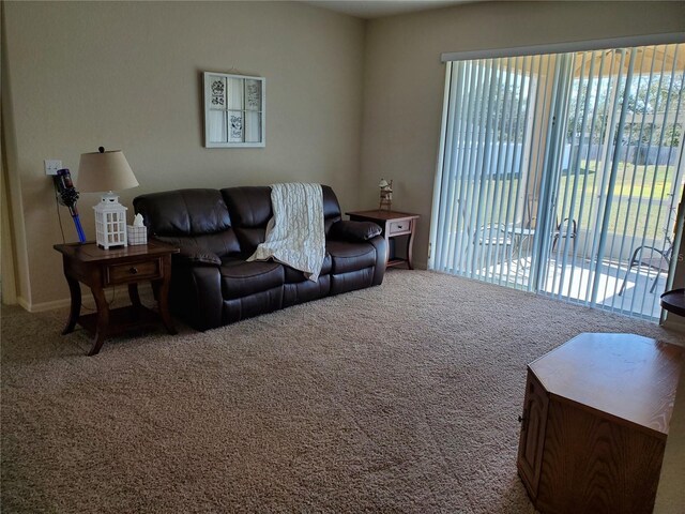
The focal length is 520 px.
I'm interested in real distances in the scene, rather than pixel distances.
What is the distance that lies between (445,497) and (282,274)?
2.29 m

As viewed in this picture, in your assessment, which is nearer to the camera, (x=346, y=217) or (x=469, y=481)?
(x=469, y=481)

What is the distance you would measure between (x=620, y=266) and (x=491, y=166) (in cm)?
142

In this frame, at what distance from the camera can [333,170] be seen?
5805mm

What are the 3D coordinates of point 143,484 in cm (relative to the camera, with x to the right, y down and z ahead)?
(-80, 92, 208)

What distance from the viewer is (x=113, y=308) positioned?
3926mm

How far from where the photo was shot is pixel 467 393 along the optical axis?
9.54 feet

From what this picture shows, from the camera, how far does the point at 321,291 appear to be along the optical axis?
4.37m

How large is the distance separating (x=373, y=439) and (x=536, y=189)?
10.1 feet

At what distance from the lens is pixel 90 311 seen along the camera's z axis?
4.04 m

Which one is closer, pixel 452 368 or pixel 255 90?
pixel 452 368

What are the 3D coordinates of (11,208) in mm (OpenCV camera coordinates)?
(-2498, -367, 3896)

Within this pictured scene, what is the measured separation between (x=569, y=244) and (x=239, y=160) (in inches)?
122

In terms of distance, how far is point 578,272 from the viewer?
4.57 m

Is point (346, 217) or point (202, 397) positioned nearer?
point (202, 397)

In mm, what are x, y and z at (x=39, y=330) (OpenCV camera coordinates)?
(-2102, 508, 3580)

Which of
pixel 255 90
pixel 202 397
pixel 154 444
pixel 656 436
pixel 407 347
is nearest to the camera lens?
pixel 656 436

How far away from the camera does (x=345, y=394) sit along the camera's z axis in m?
2.85

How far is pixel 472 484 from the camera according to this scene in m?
2.16

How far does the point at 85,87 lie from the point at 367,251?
2.60m

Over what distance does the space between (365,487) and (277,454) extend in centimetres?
44

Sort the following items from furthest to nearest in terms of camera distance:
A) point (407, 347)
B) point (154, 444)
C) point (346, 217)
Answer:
point (346, 217)
point (407, 347)
point (154, 444)

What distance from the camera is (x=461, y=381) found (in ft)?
9.99
